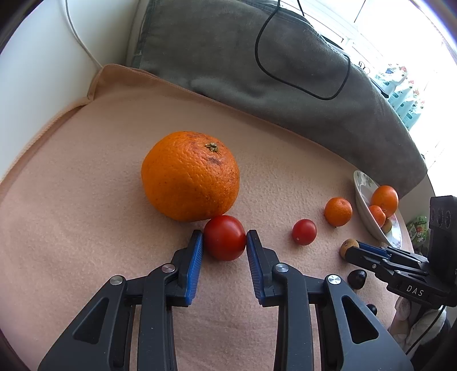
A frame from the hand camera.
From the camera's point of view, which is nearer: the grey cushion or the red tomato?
the red tomato
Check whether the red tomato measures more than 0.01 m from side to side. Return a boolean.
true
